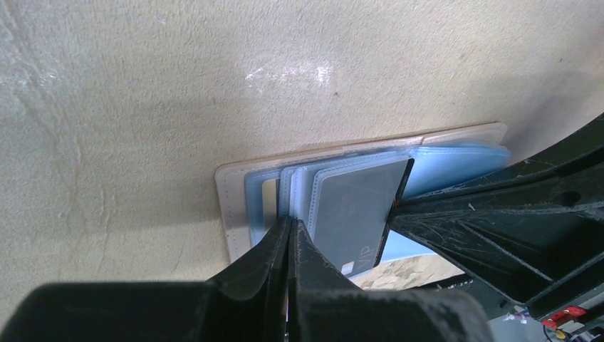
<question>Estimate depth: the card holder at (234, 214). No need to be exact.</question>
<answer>It's 15 cm away.</answer>
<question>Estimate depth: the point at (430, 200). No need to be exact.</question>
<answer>It's 17 cm away.</answer>
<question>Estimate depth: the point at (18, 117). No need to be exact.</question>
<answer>It's 9 cm away.</answer>
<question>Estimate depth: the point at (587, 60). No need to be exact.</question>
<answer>It's 17 cm away.</answer>
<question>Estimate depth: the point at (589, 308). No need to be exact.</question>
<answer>It's 14 cm away.</answer>
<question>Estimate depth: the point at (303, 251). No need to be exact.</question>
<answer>It's 10 cm away.</answer>
